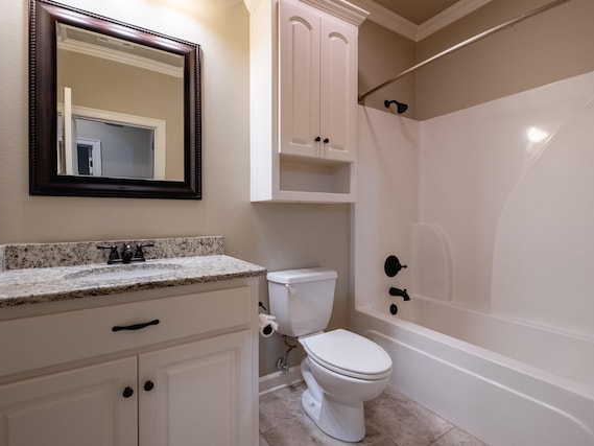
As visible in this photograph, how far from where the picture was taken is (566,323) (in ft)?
5.61

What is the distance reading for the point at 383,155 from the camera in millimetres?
2261

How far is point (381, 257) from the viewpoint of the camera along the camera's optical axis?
226 cm

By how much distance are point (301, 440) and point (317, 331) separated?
54 centimetres

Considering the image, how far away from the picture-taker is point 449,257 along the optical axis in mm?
2293

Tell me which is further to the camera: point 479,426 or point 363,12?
point 363,12

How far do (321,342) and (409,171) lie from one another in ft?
5.25

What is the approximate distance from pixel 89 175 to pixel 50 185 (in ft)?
0.47

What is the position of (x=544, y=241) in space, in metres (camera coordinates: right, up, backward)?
(1.54, -0.12, -1.81)

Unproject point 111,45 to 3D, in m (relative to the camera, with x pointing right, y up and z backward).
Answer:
(-0.87, 0.84, -1.40)

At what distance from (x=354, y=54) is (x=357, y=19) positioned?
8.7 inches

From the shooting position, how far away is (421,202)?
2.50 meters

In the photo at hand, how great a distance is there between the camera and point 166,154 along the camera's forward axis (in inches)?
60.3

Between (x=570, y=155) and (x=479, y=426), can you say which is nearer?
(x=479, y=426)

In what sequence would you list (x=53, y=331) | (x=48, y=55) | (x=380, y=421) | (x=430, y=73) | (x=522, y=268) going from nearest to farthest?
(x=53, y=331), (x=48, y=55), (x=380, y=421), (x=522, y=268), (x=430, y=73)

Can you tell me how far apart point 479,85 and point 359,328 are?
1.97 m

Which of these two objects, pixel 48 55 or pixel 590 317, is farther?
pixel 590 317

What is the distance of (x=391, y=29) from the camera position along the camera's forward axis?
2.36 metres

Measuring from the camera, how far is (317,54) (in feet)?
5.48

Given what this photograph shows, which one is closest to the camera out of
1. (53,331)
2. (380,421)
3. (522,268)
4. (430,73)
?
(53,331)

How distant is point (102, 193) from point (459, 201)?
2.32m

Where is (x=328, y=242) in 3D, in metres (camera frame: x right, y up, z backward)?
(0.22, -0.14, -2.07)

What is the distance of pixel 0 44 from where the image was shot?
120 cm
